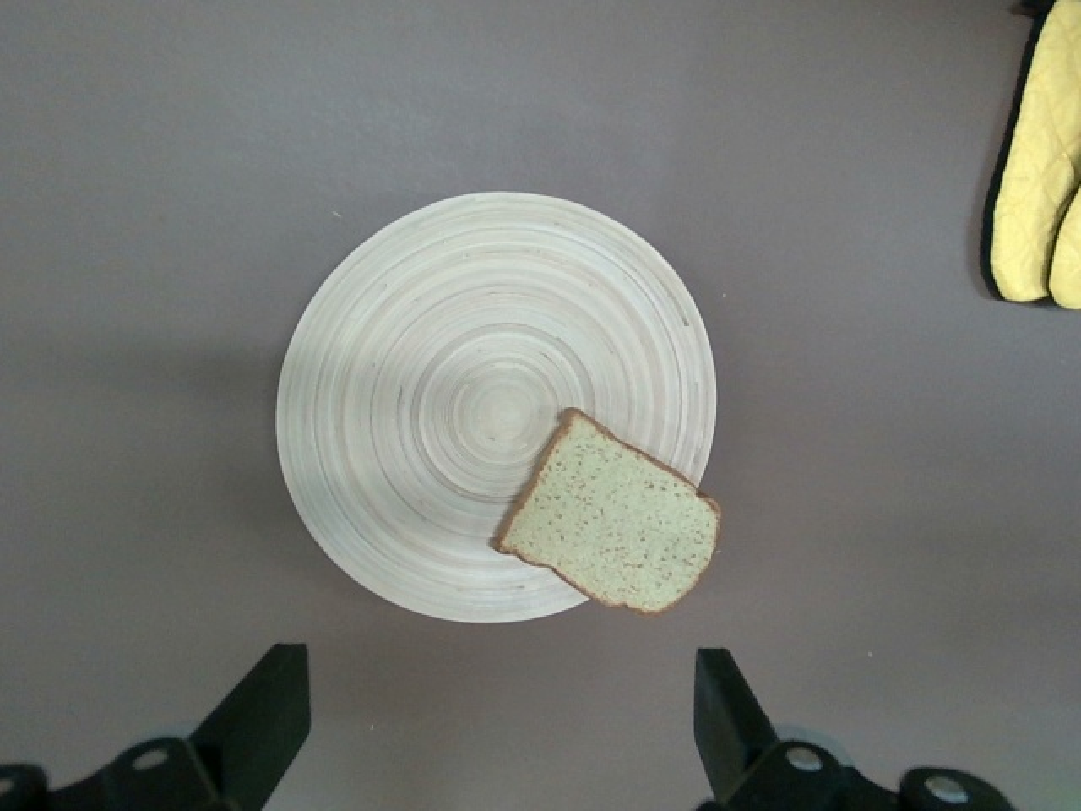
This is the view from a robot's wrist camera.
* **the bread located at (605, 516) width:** 14 cm
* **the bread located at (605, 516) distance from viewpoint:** 47 cm
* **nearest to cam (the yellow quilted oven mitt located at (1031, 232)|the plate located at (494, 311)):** the plate
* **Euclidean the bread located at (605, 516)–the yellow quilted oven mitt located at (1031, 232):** 41 cm
